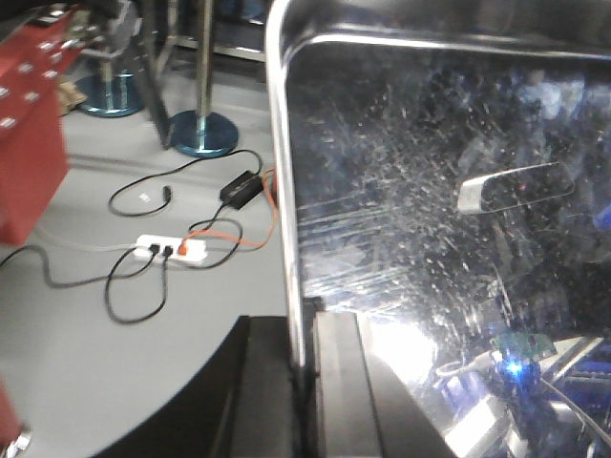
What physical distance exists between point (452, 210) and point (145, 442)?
15.6 centimetres

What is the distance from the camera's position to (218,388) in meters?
0.082

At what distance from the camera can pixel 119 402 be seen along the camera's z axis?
43.39 inches

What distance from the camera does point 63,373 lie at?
1155mm

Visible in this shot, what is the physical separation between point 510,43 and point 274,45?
126 mm

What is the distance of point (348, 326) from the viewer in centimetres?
9.9

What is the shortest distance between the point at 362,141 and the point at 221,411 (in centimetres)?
13.0

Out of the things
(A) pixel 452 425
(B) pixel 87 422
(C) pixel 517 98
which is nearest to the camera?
(A) pixel 452 425

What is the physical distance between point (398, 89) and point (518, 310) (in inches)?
4.14

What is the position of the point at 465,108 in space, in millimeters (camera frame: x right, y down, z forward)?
(74, -43, 206)

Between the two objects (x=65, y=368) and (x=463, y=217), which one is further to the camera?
(x=65, y=368)

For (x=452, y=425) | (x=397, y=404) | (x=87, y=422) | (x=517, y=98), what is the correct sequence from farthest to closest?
1. (x=87, y=422)
2. (x=517, y=98)
3. (x=452, y=425)
4. (x=397, y=404)

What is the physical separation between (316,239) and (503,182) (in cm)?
9.8

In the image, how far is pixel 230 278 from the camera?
1438mm

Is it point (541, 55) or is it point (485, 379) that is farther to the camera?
point (541, 55)

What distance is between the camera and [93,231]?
1.532 meters

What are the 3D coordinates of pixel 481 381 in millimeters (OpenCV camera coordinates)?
(71, 66, 180)

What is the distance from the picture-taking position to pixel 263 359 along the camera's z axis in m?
0.091

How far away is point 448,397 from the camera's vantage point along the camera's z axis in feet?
0.567

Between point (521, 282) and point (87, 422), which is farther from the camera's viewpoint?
point (87, 422)

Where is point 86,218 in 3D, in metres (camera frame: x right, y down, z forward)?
(-0.697, 0.035, 1.576)

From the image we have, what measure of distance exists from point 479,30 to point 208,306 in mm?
1246

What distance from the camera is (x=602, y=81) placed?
0.764 feet
